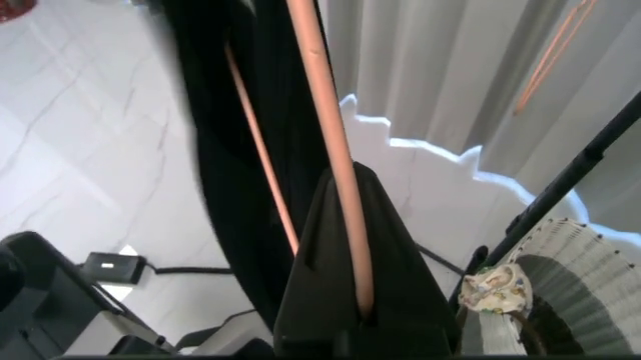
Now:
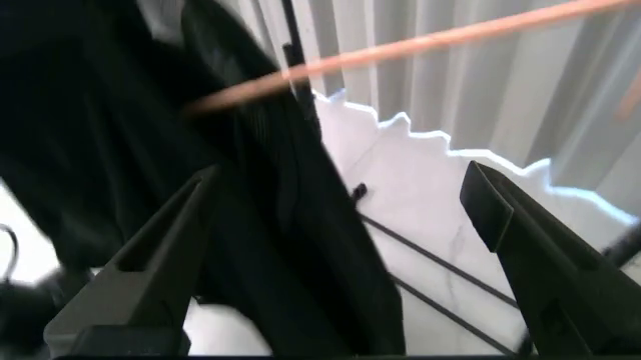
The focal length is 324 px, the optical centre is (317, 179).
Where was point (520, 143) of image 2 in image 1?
[457, 133]
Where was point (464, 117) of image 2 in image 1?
[408, 105]
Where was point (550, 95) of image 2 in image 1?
[481, 90]
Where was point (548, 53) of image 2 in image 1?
[480, 52]
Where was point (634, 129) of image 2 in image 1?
[544, 124]
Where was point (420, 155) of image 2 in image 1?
[368, 139]
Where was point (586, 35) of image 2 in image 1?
[511, 39]
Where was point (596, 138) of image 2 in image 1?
[515, 130]
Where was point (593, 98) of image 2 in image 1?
[514, 95]
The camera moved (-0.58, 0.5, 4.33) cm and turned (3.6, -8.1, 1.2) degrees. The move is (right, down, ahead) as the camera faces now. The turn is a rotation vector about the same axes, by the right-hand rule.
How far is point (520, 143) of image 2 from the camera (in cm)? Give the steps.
Same point in image 1: (457, 133)
Lens distortion: small
Without the rotation = (457, 133) rotated by (-3.6, 8.1, -1.2) degrees = (513, 147)
Shift in x = 513 - 520 = -7 px, too small to triangulate
Depth by eye ~ 99.8 cm
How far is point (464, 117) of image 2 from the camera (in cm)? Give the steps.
Same point in image 1: (408, 105)
Lens distortion: small
Without the rotation = (408, 105) rotated by (-3.6, 8.1, -1.2) degrees = (457, 121)
Shift in x = 457 - 464 = -7 px, too small to triangulate
Depth by eye ~ 110.5 cm
